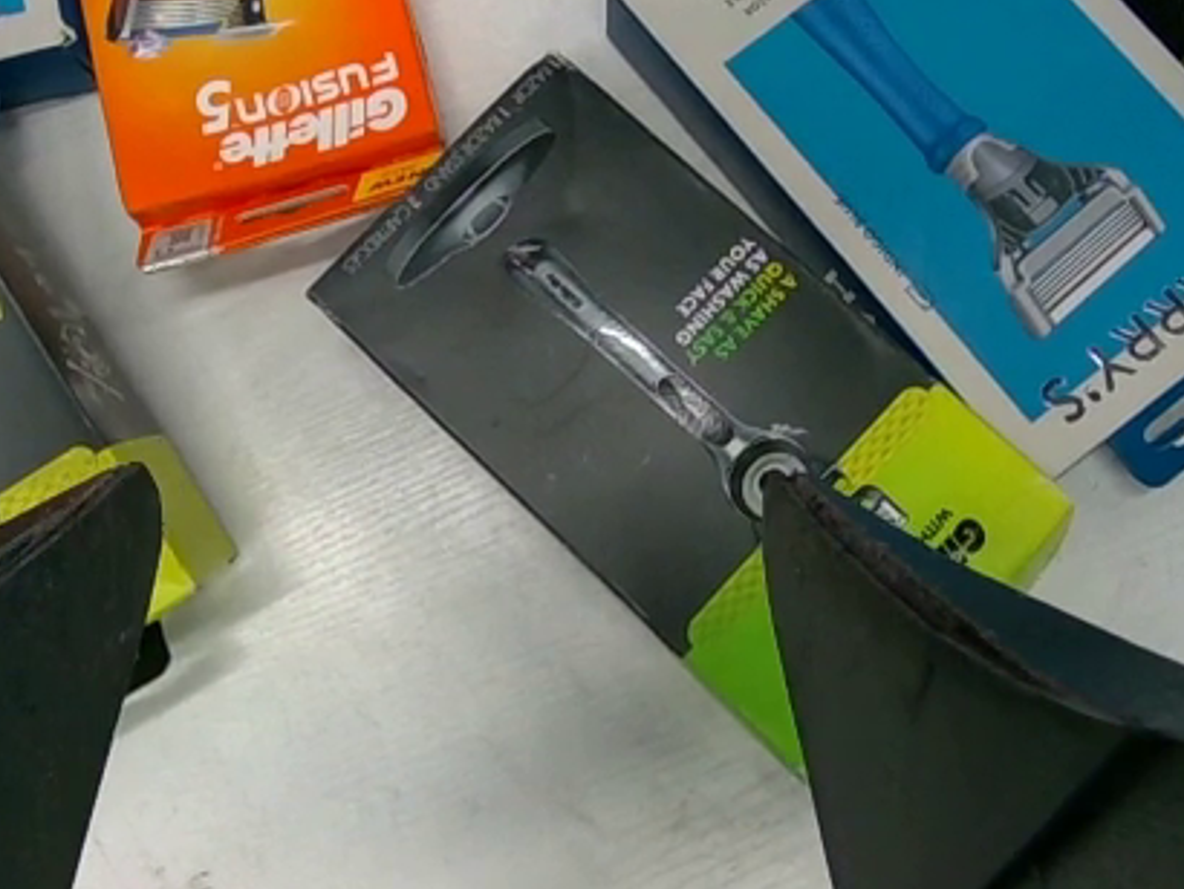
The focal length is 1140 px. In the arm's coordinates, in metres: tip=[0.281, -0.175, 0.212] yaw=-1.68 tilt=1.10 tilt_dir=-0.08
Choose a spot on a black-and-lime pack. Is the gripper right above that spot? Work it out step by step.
Black-and-lime pack: pixel (576, 304)
Going straight down, the gripper lands at: (531, 554)
Error right in the picture ≈ 0.013 m
Error up in the picture ≈ 0.063 m
Picture right, in the arm's axes = (cos(yaw), sin(yaw)) = (cos(-1.68), sin(-1.68)) = (-0.109, -0.994)
Picture up, in the arm's axes = (-sin(yaw), cos(yaw)) = (0.994, -0.109)
Move = error right × picture right + error up × picture up = 0.013 × (-0.109, -0.994) + 0.063 × (0.994, -0.109) = (0.061, -0.020) m
New position = tip + move = (0.281, -0.175) + (0.061, -0.020) = (0.342, -0.195) m
Length of the move = √(0.061² + (-0.020)²) = 0.064 m
Lined up (within 0.02 m)? 0.064 ≥ 0.02, so no
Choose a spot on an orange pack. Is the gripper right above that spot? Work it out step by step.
Orange pack: pixel (255, 41)
Going straight down, the gripper lands at: (531, 554)
Error right in the picture ≈ -0.085 m
Error up in the picture ≈ 0.155 m
Picture right, in the arm's axes = (cos(yaw), sin(yaw)) = (cos(-1.68), sin(-1.68)) = (-0.109, -0.994)
Picture up, in the arm's axes = (-sin(yaw), cos(yaw)) = (0.994, -0.109)
Move = error right × picture right + error up × picture up = -0.085 × (-0.109, -0.994) + 0.155 × (0.994, -0.109) = (0.163, 0.068) m
New position = tip + move = (0.281, -0.175) + (0.163, 0.068) = (0.444, -0.107) m
Length of the move = √(0.163² + 0.068²) = 0.177 m
Lined up (within 0.02 m)? 0.177 ≥ 0.02, so no
